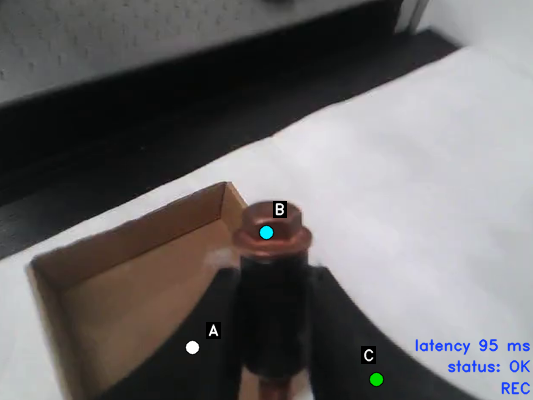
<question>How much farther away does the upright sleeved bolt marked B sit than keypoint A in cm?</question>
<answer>Approximately 2.3 centimeters</answer>
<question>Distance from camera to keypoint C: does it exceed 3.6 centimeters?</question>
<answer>Yes</answer>
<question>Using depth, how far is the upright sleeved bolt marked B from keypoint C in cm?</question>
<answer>Approximately 4.3 centimeters</answer>
